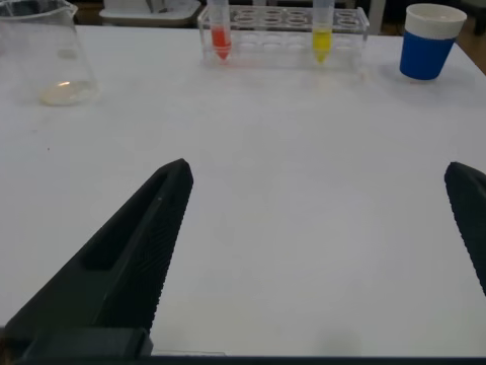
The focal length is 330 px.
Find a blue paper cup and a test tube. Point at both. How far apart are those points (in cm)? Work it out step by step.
Blue paper cup: at (434, 20), depth ≈ 41.6 cm
Test tube: at (320, 16), depth ≈ 45.4 cm
Difference across the image ≈ 14.5 cm
Depth difference = 45.4 - 41.6 = 3.8 cm
Distance = √(difference across the image² + depth difference²) = √(14.5² + 3.8²) = 15.0 cm
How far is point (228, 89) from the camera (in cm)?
45.8
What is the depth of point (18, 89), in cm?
44.4
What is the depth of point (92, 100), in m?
0.430
